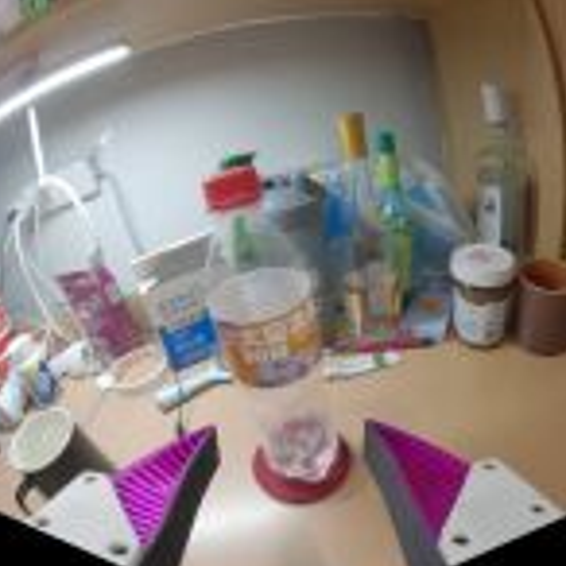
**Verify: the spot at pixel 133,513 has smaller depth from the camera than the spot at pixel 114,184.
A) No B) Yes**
B) Yes

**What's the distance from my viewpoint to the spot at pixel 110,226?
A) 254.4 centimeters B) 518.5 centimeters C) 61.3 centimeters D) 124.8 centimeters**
C) 61.3 centimeters

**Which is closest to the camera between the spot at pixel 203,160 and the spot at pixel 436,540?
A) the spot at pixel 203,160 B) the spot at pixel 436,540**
B) the spot at pixel 436,540

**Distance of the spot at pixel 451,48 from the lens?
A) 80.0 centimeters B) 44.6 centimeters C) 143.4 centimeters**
B) 44.6 centimeters

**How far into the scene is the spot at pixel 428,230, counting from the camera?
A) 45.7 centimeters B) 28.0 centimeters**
A) 45.7 centimeters

